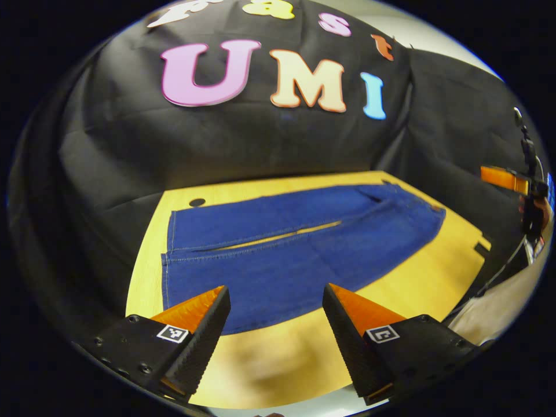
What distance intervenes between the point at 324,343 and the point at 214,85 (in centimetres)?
73.8

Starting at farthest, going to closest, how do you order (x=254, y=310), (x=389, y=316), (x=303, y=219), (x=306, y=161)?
(x=306, y=161) > (x=303, y=219) > (x=254, y=310) > (x=389, y=316)

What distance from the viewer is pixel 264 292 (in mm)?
273

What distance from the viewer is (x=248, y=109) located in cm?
51.5

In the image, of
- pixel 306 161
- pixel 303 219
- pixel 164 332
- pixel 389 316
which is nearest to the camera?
pixel 164 332

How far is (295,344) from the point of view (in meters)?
0.19

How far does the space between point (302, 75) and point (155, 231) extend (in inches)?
28.71

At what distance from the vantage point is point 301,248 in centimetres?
37.1

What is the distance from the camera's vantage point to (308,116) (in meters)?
0.59

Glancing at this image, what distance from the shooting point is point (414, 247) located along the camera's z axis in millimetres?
366

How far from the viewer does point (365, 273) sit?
30.4 centimetres

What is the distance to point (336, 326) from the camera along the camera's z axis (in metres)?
0.09

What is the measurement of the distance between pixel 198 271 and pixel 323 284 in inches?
8.92

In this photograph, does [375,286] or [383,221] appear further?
[383,221]

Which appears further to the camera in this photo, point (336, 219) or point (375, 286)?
point (336, 219)

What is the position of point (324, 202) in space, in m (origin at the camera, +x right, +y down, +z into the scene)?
(0.139, -0.019, 0.546)

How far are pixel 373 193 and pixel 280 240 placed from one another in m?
0.43

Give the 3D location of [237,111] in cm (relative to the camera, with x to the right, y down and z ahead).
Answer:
(-12.9, -35.4, 51.0)

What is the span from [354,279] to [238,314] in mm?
211

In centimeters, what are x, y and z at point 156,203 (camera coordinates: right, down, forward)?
(-45.3, -2.3, 58.6)

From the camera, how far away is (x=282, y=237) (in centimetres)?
40.3

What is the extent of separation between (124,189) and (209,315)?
666 mm
